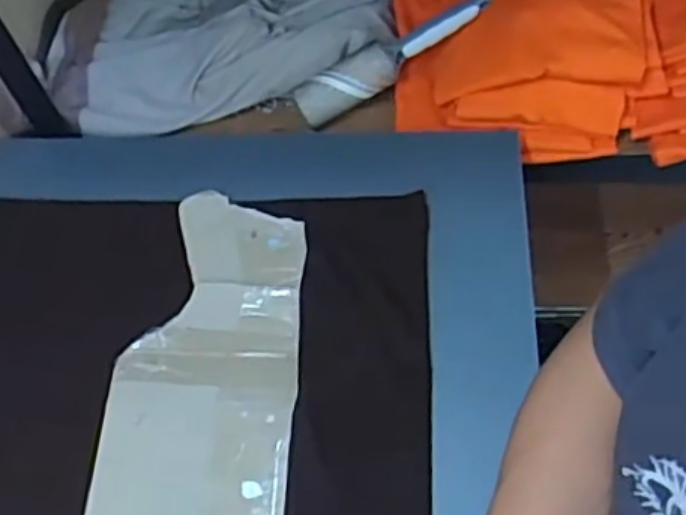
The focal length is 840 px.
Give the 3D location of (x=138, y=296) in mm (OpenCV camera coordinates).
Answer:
(-195, 37, 819)

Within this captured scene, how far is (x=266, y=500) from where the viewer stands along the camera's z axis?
0.642 m

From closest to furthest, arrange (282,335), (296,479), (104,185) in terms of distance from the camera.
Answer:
1. (296,479)
2. (282,335)
3. (104,185)

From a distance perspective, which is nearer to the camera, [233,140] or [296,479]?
[296,479]

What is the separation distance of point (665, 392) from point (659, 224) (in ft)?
2.627

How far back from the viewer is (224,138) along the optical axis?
0.806m

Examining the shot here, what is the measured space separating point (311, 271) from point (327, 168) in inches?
4.08

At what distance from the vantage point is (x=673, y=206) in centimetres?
116.3

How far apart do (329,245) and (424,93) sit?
212 mm

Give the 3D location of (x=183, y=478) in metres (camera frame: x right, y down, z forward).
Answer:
(-0.121, 0.168, 0.661)

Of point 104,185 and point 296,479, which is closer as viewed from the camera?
point 296,479

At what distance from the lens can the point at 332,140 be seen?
2.576ft

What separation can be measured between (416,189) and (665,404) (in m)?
0.356

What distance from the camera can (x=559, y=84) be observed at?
0.793m

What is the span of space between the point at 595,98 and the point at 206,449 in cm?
48.0

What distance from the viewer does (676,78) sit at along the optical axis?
79.9cm

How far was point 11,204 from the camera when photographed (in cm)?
77.8

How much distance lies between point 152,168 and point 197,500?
12.18 inches

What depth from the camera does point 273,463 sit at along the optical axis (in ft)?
2.147

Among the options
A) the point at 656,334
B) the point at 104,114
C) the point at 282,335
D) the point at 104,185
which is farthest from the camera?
the point at 104,114

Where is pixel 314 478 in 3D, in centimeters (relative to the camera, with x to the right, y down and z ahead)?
(-2.0, 15.7, 61.3)

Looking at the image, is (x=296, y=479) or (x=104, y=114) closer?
(x=296, y=479)

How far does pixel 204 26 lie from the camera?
2.951 ft
